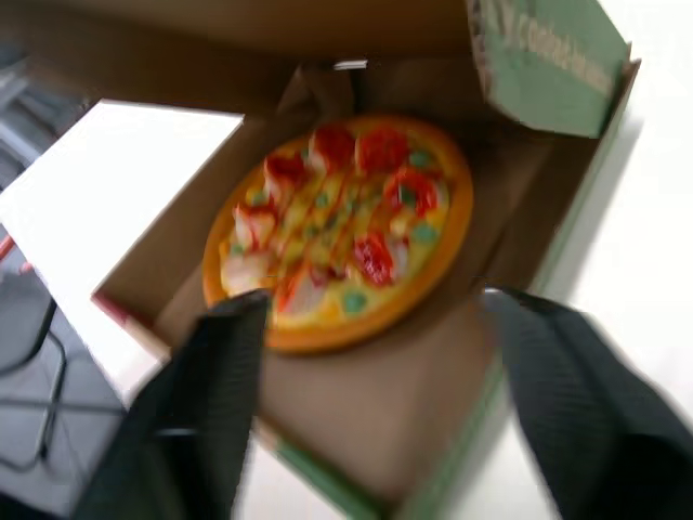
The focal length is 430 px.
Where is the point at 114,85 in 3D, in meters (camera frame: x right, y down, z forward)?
(-0.120, -0.092, 0.216)

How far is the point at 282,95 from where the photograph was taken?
299 mm

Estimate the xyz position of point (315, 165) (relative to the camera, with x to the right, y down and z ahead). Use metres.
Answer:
(-0.019, -0.062, 0.266)

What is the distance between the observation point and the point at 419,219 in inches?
8.26

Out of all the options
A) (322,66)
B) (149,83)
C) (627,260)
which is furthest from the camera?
(322,66)

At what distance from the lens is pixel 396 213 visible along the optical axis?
0.216m

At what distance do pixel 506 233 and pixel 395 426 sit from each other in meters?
0.105

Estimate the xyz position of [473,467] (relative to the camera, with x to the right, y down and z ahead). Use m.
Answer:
(0.047, 0.075, 0.153)

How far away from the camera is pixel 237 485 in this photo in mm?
79

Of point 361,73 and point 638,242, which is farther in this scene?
point 361,73

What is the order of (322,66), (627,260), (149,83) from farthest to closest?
(322,66), (149,83), (627,260)

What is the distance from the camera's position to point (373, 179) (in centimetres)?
24.0

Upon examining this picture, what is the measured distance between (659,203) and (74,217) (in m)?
0.485

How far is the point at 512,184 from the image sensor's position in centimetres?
22.0

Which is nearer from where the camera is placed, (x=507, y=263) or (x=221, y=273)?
(x=507, y=263)

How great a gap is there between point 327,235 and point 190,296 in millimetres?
110

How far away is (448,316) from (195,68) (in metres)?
0.202

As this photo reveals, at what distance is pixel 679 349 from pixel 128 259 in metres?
0.284

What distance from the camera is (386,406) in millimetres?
181

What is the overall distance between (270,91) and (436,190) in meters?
0.149

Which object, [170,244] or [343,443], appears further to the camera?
[170,244]

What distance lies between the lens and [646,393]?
0.063 m

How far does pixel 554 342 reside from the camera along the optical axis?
0.236 ft
